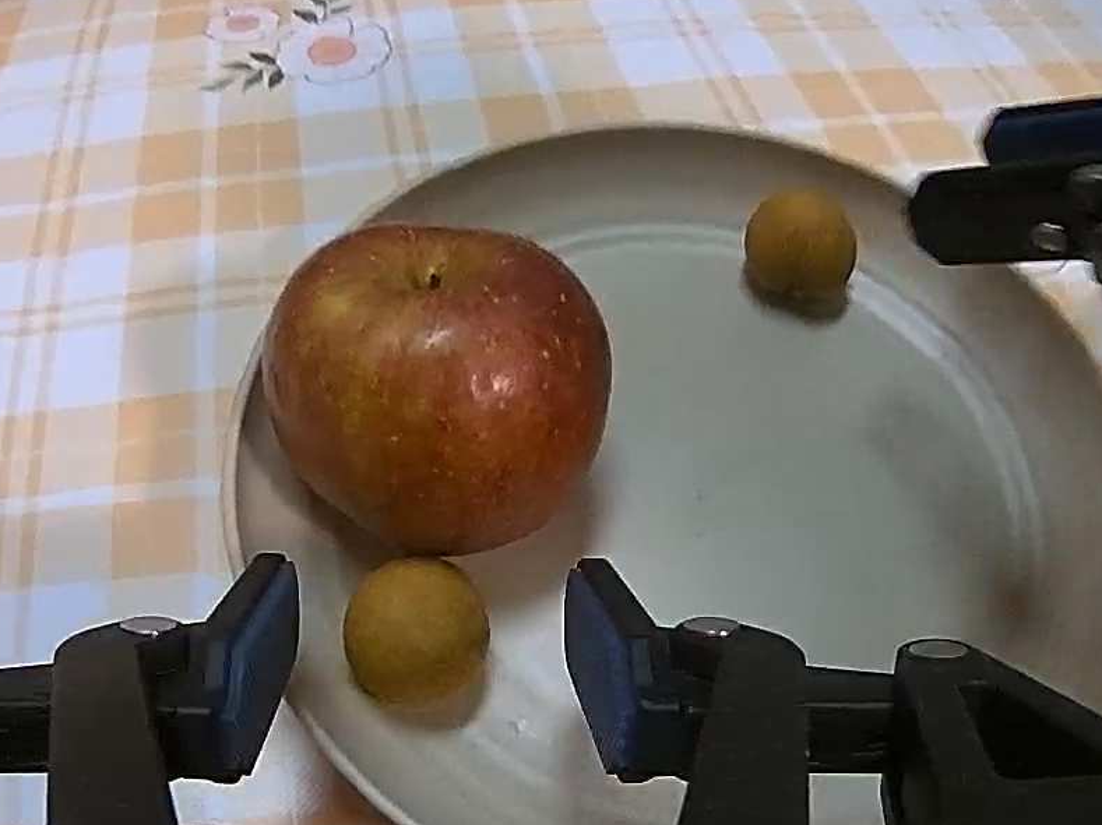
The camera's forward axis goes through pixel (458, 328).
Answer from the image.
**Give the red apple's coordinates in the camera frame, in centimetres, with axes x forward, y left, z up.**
(17.5, -0.1, -0.5)

